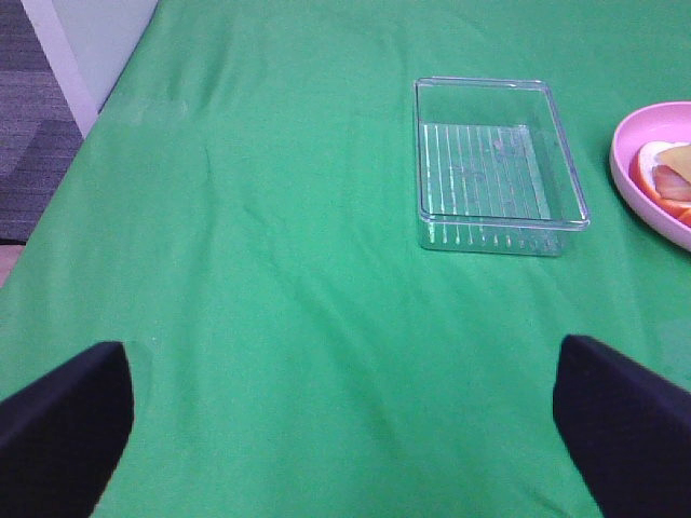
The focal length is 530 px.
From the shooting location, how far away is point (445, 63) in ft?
2.101

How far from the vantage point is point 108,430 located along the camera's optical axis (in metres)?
0.109

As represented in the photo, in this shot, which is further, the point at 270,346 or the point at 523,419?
the point at 270,346

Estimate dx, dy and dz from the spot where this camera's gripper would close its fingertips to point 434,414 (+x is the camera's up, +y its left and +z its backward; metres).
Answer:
(-0.092, -0.063, -0.247)

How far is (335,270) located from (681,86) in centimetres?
47.8

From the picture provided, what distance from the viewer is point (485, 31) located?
0.688 metres

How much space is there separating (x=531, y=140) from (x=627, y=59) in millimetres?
213

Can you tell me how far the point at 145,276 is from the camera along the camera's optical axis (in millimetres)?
435

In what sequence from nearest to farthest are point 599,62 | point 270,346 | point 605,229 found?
point 270,346 → point 605,229 → point 599,62

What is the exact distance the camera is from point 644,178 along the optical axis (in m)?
0.488

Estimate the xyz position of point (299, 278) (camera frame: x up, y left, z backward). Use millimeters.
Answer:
(-36, 36, -436)

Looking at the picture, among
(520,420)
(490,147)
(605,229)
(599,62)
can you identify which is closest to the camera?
(520,420)

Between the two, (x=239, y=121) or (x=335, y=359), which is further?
(x=239, y=121)

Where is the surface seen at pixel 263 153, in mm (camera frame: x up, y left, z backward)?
(82, 80, -533)

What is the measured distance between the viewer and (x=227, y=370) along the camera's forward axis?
385mm

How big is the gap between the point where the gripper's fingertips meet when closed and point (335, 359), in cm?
27.7

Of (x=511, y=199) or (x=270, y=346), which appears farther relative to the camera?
(x=511, y=199)

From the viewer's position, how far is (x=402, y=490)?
337mm

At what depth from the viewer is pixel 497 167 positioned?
52.7 centimetres

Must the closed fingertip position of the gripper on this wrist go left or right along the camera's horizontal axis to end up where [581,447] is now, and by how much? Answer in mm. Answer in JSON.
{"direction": "right", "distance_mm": 49}

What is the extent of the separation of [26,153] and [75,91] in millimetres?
1261

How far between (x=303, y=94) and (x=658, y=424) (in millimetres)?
552

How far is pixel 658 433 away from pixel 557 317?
1.159ft

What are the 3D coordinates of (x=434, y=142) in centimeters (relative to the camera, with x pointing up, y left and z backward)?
(9.5, -9.4, -54.9)

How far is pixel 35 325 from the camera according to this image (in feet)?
1.327

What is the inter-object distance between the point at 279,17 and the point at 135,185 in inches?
13.00

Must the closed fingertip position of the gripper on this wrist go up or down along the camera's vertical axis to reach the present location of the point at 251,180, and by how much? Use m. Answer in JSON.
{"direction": "up", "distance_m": 0.084}
